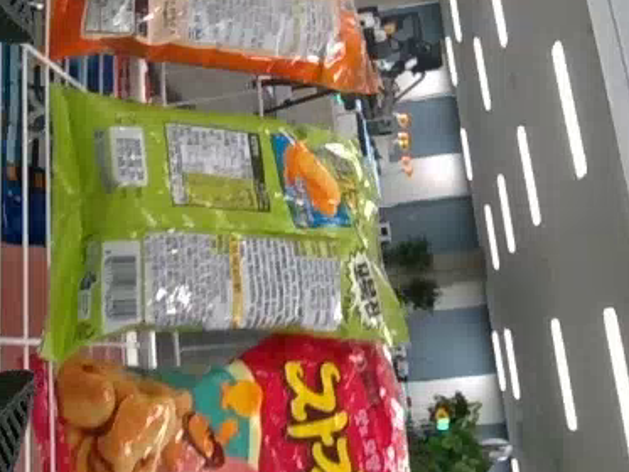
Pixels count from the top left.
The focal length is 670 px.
**Question:** Can you tell if the spot at column 309, row 16 is closer to the camera than the spot at column 274, row 425?
**Answer:** No.

**Question:** Ranking the spot at column 268, row 337 and the spot at column 95, row 435 by distance from the camera, which comes out farther? Reply in plain English.
**Answer:** Looks like the spot at column 268, row 337.

**Question:** In this image, which is closer: the spot at column 122, row 257 or the spot at column 233, row 132? Reply in plain English.
**Answer:** The spot at column 122, row 257, I think.

**Question:** Is the spot at column 341, row 56 at less than 30 cm from the camera?
**Answer:** No.

**Question:** The spot at column 233, row 132 to the spot at column 268, row 337, how far (cm)? Reply in plain English.
**Answer:** I'd say 13.4 cm.

